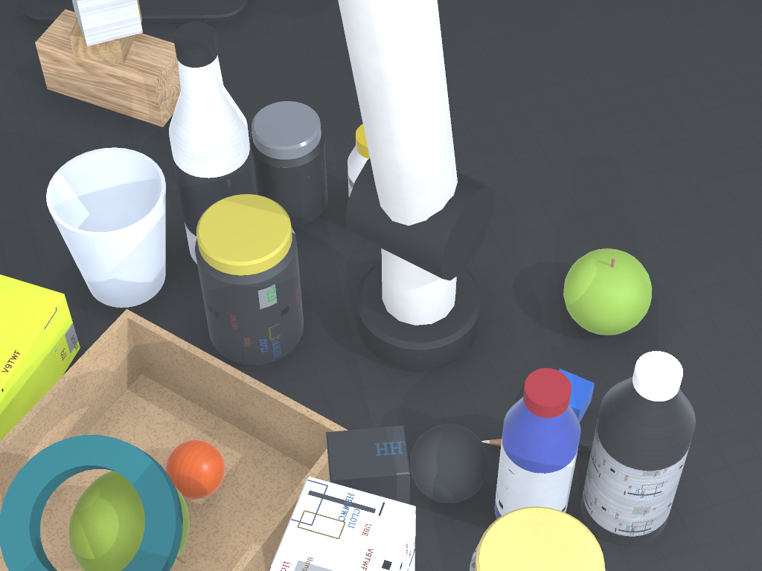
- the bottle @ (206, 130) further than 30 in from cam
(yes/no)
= Yes
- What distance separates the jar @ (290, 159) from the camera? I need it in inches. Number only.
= 44.6
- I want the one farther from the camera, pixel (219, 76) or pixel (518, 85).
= pixel (518, 85)
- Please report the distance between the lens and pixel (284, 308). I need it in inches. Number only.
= 41.8
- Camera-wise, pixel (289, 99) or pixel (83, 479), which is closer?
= pixel (83, 479)
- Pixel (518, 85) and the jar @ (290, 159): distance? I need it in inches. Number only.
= 10.8
